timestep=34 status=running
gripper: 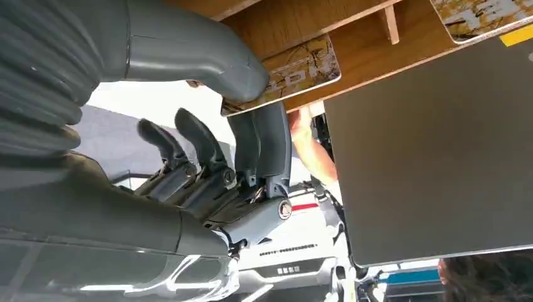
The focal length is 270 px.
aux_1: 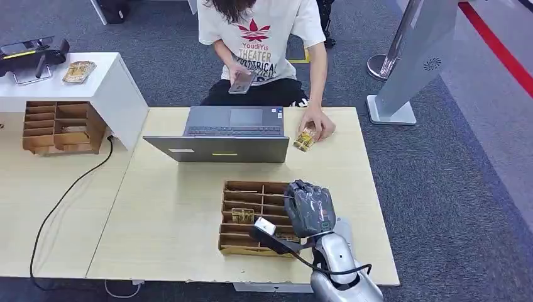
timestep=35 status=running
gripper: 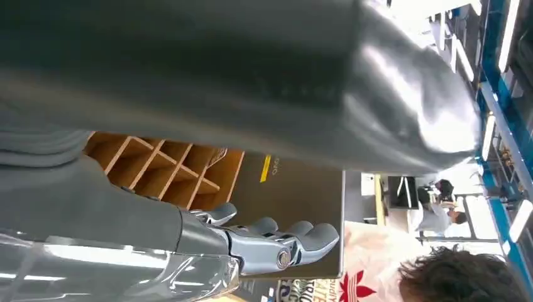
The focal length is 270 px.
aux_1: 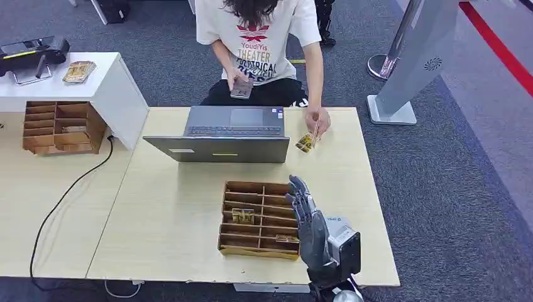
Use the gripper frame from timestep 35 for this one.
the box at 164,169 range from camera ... 28.5 centimeters
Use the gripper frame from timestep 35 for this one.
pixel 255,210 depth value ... 39.6 centimeters
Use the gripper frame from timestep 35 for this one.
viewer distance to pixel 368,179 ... 287.4 centimeters
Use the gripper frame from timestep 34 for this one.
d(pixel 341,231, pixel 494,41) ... 172.1 centimeters
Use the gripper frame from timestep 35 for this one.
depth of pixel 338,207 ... 29.2 centimeters
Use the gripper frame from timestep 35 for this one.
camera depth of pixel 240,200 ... 43.6 centimeters
